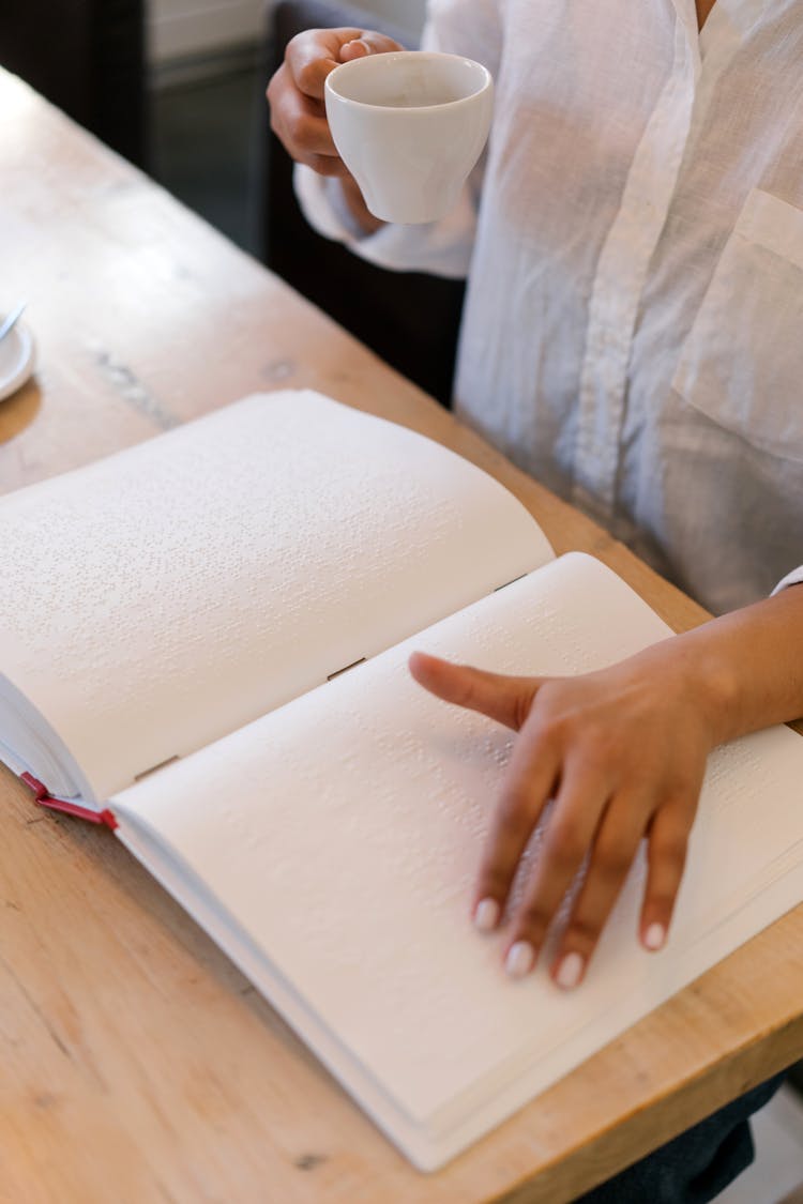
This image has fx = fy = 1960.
### How far is the white ceramic cup from me, looking through this camera?
[A] 1.354 m [B] 0.861 m
[B] 0.861 m

### What gripper opening do I need for the white ceramic cup?
[A] 0.041 m [B] 0.078 m
[B] 0.078 m

